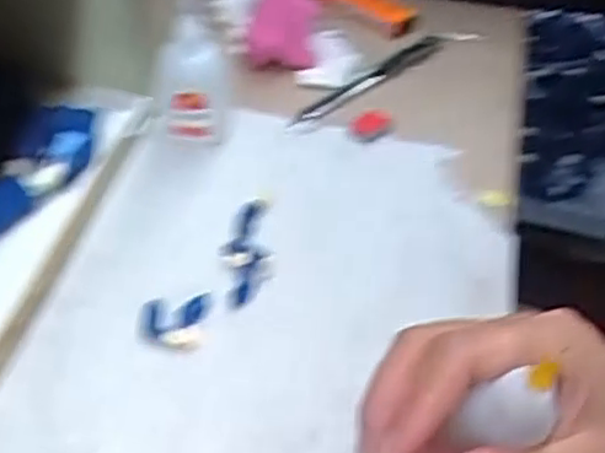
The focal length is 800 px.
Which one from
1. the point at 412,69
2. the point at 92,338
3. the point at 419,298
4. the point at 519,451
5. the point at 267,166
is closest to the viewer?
the point at 519,451

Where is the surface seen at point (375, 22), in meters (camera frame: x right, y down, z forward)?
(0.049, -0.139, 0.554)

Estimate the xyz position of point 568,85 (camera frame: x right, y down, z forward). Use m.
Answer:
(0.276, -0.147, 0.858)

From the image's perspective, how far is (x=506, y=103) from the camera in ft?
1.663

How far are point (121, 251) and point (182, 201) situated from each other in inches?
2.02

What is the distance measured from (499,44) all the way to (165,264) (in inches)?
11.26

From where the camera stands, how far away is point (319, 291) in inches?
15.86

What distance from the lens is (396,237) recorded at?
429 mm

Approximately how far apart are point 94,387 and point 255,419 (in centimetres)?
7.4

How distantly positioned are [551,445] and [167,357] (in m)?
0.184

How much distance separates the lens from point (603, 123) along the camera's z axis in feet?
2.776

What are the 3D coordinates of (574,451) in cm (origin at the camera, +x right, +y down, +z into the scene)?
(8.1, 6.7, 24.3)

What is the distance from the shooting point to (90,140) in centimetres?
42.7

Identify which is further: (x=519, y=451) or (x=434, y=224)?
(x=434, y=224)

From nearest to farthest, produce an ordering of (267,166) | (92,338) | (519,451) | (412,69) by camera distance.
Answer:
(519,451)
(92,338)
(267,166)
(412,69)

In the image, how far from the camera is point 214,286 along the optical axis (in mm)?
391

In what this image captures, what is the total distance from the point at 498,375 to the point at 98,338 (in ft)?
0.670

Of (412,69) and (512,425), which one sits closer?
(512,425)

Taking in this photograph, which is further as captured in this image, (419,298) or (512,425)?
(419,298)

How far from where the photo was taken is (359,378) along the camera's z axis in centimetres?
36.7

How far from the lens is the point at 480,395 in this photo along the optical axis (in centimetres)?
24.2

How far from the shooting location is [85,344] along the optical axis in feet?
1.204

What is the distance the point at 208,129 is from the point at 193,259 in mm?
96
